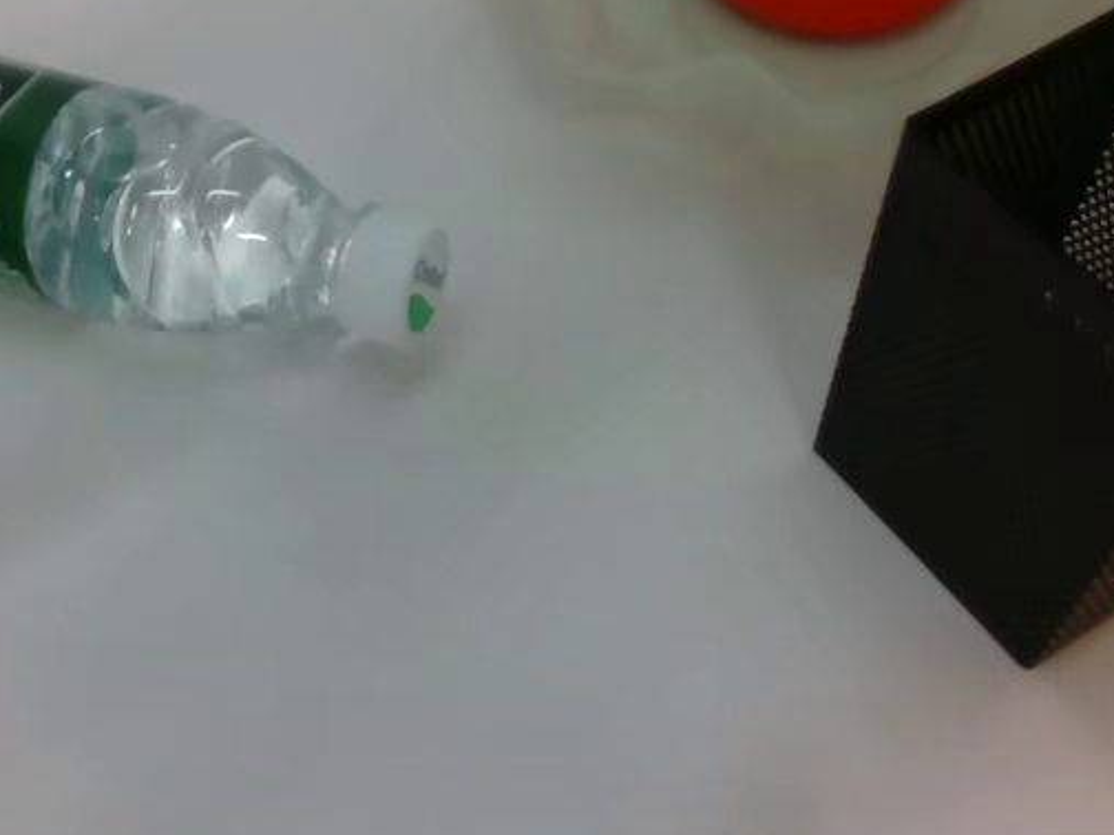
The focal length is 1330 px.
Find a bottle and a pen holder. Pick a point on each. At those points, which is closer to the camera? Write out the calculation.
Bottle: at (116, 186), depth ~ 32.9 cm
Pen holder: at (1020, 350), depth ~ 23.9 cm
Compare the depths: 23.9 < 32.9
Closer: pen holder
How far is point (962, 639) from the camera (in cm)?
30.2
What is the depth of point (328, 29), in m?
0.431
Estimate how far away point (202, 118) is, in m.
0.338
